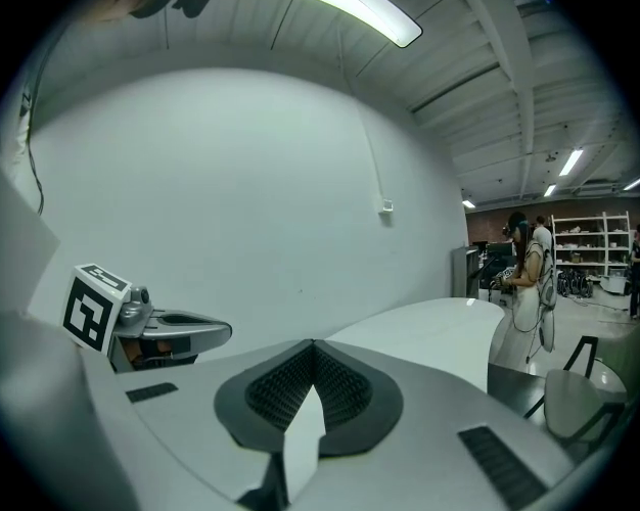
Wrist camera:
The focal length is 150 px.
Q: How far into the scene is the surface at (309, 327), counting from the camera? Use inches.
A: 23.4 in
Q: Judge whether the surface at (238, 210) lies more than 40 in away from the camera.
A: No
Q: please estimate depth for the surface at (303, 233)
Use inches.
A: 23.7 in
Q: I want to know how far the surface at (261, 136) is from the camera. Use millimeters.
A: 531 mm
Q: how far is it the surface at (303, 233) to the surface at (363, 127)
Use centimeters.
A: 82.4 cm
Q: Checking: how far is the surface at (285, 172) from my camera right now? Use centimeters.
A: 57.7 cm
